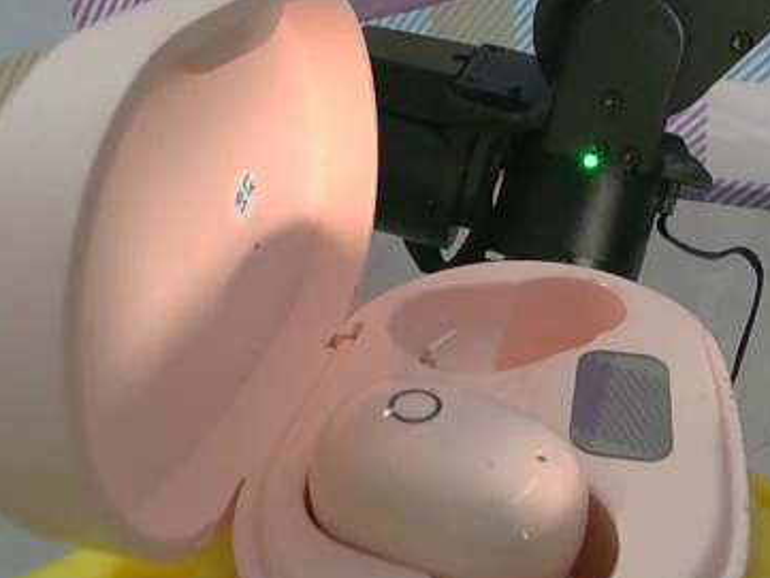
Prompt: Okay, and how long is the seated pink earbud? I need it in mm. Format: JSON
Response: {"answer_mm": 20}

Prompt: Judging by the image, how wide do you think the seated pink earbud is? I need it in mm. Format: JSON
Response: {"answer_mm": 13}

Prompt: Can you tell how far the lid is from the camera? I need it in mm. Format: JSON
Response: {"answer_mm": 70}

